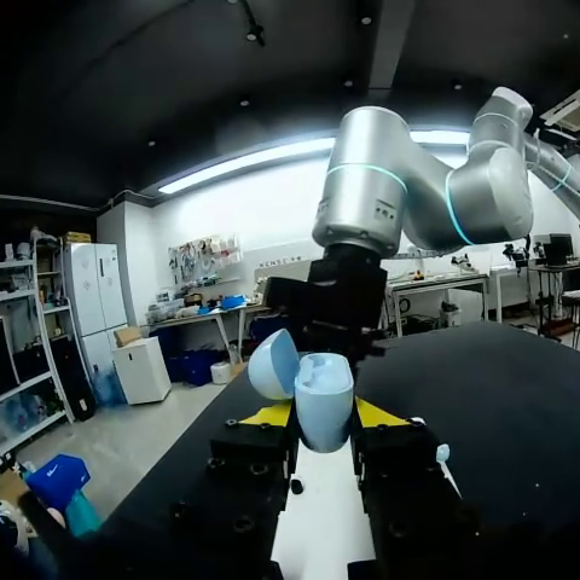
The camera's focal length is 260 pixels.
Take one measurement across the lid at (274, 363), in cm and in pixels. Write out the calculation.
Actual size ≈ 2.2 cm
Endpoints: (249, 359), (297, 368)
Size in pixels = √((297 - 249)² + (368 - 359)²) = 49 px
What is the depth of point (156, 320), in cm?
268.0
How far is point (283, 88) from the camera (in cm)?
211.1
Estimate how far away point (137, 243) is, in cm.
277.5
